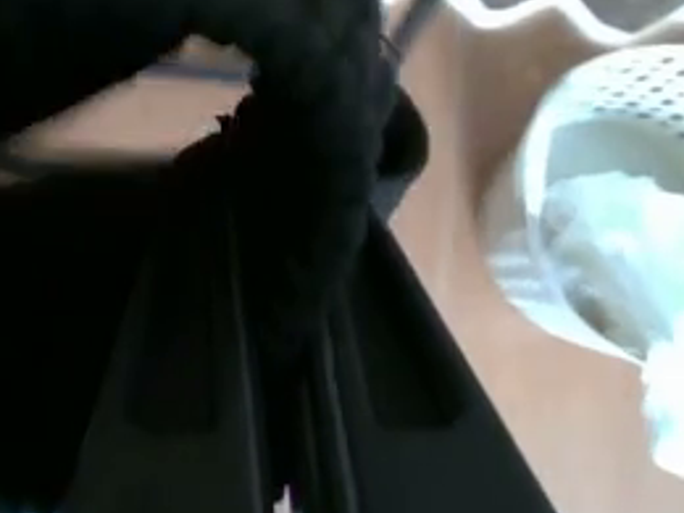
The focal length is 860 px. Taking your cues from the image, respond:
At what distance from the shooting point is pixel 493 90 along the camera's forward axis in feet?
4.423

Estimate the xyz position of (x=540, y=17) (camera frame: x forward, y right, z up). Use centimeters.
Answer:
(137.0, 30.1, 37.2)

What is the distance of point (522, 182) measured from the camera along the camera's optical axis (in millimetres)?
980

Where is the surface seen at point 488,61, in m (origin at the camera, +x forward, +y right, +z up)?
(1.351, 0.218, 0.300)

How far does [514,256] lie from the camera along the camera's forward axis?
1110mm

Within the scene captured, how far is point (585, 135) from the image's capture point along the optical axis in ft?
4.183

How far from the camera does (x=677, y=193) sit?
4.113 ft

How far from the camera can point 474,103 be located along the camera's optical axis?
1.343 m

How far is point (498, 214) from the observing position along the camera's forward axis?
3.850ft

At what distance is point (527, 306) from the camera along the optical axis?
4.011 feet

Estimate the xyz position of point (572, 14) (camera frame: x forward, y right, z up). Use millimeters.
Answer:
(1373, 348, 375)

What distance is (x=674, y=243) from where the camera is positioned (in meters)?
1.108
